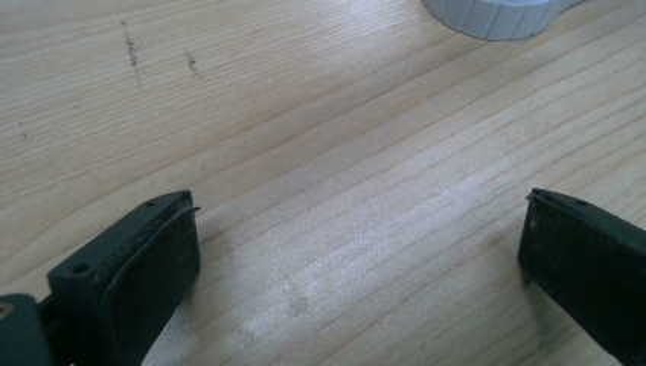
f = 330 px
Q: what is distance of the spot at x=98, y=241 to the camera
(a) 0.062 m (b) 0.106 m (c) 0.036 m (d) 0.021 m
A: a
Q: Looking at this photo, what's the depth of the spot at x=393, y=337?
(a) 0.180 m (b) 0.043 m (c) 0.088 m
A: c
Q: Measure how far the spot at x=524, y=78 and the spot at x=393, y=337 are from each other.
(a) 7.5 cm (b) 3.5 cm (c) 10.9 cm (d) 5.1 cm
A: c
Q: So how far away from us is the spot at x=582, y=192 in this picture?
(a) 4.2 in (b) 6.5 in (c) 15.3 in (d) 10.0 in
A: a
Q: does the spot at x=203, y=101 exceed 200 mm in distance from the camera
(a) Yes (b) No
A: b
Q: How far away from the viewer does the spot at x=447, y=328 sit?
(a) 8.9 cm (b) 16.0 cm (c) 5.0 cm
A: a
